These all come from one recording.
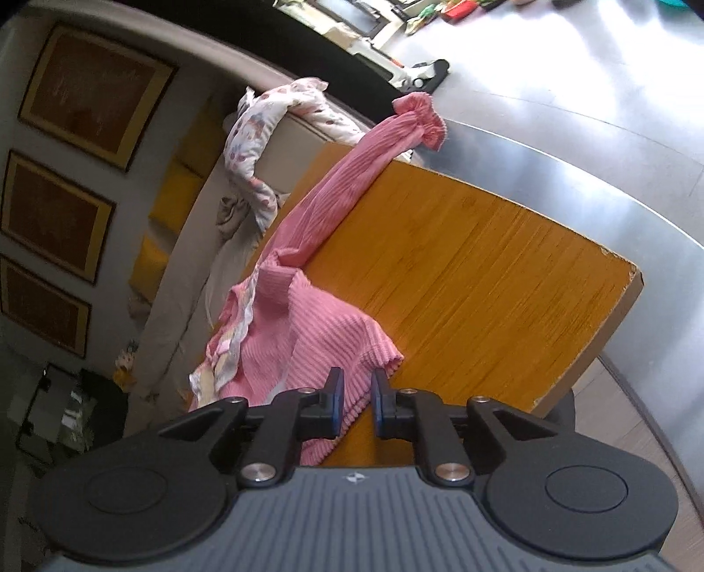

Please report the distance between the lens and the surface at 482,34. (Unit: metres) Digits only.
1.32
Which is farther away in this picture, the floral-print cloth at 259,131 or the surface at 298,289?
floral-print cloth at 259,131
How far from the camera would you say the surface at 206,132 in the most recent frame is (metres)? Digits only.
1.40
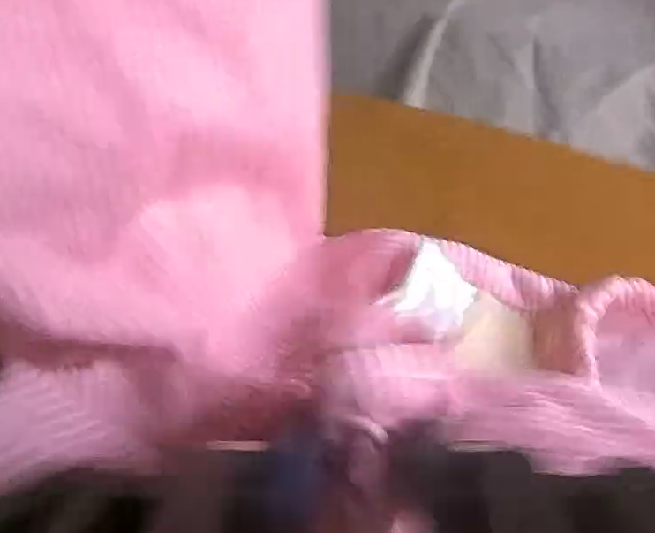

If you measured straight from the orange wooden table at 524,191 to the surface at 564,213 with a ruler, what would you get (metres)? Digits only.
0.03
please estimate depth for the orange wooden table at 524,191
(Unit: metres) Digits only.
0.33
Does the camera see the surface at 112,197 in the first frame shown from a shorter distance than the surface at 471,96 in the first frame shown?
No.
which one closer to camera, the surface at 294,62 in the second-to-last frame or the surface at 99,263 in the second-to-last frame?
surface at 294,62 in the second-to-last frame
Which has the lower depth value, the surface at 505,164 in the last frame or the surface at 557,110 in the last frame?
surface at 505,164 in the last frame
